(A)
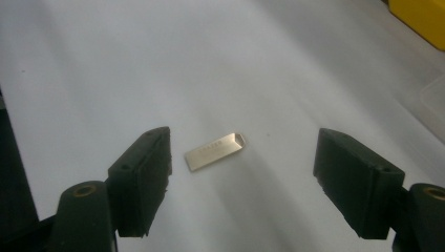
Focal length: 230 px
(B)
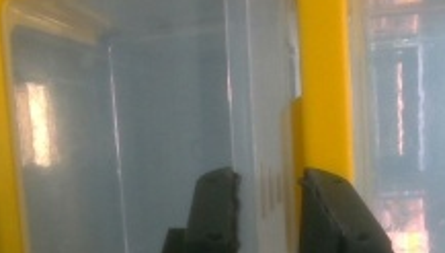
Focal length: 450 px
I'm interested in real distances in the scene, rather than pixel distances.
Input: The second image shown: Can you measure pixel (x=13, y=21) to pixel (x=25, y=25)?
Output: 0.004 m.
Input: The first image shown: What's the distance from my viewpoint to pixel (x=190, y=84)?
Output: 0.165 m.
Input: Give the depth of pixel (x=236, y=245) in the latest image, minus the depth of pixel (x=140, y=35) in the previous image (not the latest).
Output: -0.099 m.
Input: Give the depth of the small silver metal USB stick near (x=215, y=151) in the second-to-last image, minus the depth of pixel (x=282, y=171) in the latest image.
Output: 0.055 m.
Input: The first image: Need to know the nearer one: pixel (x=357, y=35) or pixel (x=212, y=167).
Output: Pixel (x=212, y=167).
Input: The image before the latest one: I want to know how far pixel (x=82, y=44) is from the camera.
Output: 0.180 m.
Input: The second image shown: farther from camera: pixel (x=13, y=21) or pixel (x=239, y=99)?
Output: Pixel (x=13, y=21).
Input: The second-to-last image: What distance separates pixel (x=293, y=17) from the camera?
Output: 0.188 m.
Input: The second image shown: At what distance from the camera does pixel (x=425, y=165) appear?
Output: 0.178 m.
